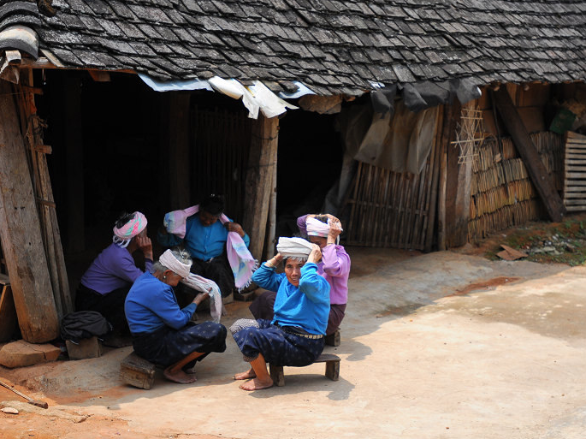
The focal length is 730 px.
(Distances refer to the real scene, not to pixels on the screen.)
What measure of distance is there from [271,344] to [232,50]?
334 centimetres

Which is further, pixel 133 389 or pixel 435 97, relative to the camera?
pixel 435 97

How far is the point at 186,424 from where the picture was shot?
210 inches

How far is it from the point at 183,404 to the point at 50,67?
2.95m

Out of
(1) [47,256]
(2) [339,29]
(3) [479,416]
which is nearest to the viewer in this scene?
(3) [479,416]

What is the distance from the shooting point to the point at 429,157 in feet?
35.2

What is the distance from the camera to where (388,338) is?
7.46 meters

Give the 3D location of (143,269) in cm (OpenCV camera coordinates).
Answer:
(-188, 63, 922)

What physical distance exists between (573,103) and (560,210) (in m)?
1.92

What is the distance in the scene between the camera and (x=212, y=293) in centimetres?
674

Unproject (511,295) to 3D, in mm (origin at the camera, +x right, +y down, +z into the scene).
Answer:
(2669, 931, 8944)

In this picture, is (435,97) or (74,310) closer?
(74,310)

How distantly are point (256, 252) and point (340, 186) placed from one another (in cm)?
271

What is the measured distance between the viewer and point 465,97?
9459 millimetres

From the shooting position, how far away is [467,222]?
11155mm

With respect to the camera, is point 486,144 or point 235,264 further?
point 486,144

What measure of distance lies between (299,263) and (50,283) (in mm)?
2485

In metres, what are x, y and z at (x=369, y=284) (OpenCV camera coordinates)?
(0.96, 0.82, 9.21)

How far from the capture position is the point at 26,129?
22.0ft

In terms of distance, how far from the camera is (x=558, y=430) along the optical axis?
5.23 m

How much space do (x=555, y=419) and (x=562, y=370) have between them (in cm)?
122

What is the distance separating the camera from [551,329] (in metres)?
7.68

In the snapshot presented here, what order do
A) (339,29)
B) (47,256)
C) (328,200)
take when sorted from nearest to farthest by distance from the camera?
(47,256) → (339,29) → (328,200)
